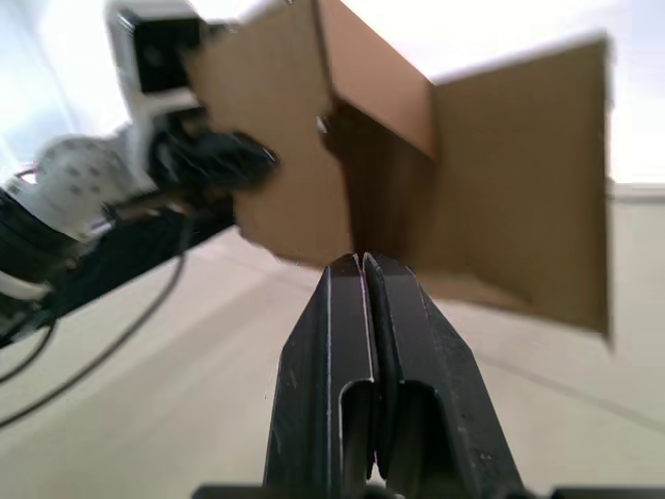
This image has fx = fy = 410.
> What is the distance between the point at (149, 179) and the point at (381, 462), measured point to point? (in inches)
~8.5 inches
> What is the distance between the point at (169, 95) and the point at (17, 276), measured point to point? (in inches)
~6.4 inches
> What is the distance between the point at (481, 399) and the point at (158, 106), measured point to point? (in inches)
~8.5 inches
